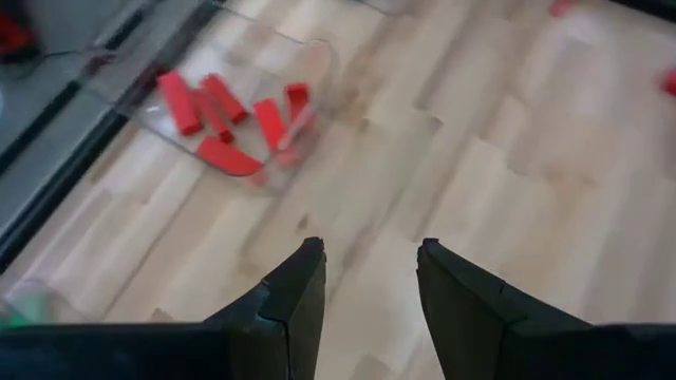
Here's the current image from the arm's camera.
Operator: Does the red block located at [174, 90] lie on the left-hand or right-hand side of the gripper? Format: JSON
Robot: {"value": "left"}
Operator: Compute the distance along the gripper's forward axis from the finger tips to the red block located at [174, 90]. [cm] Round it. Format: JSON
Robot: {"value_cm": 36}
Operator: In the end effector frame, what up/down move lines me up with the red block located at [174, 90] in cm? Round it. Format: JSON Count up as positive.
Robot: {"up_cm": 3}
